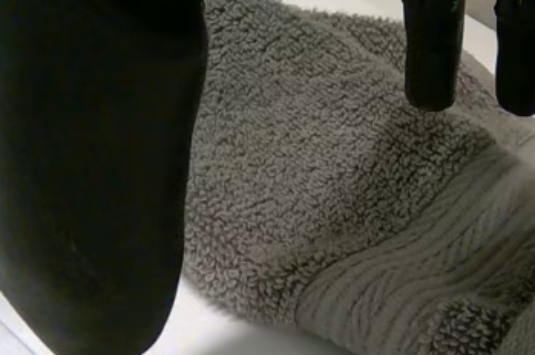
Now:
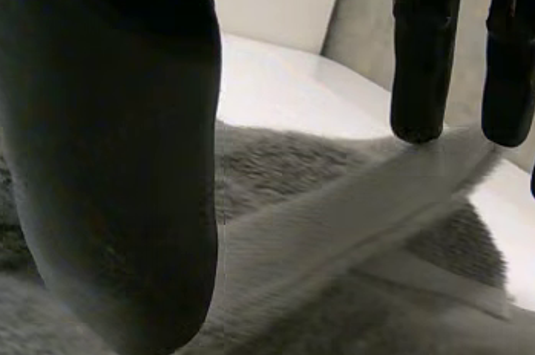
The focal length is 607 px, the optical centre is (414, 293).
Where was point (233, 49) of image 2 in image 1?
out of view
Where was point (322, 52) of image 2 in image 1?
out of view
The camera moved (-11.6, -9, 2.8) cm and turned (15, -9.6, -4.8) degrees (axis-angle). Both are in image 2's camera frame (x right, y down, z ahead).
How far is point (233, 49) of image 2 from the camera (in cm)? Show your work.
Match in image 1: out of view, so can't triangulate
Depth: about 72.2 cm
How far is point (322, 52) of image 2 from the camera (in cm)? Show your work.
Match in image 1: out of view, so can't triangulate
Depth: about 91.6 cm
